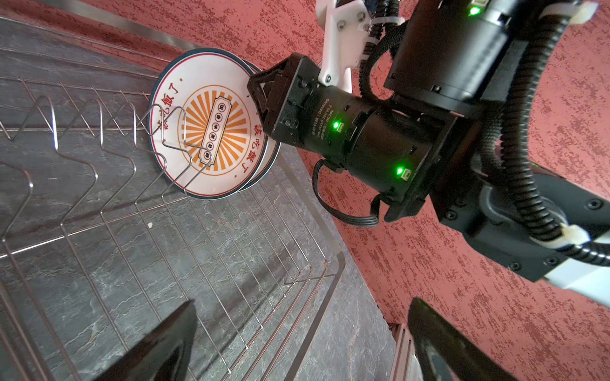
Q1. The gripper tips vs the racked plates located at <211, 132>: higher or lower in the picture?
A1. In the picture, the gripper tips appear lower than the racked plates located at <211, 132>.

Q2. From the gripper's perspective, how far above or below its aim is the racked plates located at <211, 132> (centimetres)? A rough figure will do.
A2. The racked plates located at <211, 132> is 2cm up.

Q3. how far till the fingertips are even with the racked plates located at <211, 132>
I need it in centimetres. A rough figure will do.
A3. Still 23cm.

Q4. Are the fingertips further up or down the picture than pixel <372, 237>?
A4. In the picture, the fingertips appear further down.

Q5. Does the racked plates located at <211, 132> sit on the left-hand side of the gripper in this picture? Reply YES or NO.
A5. YES

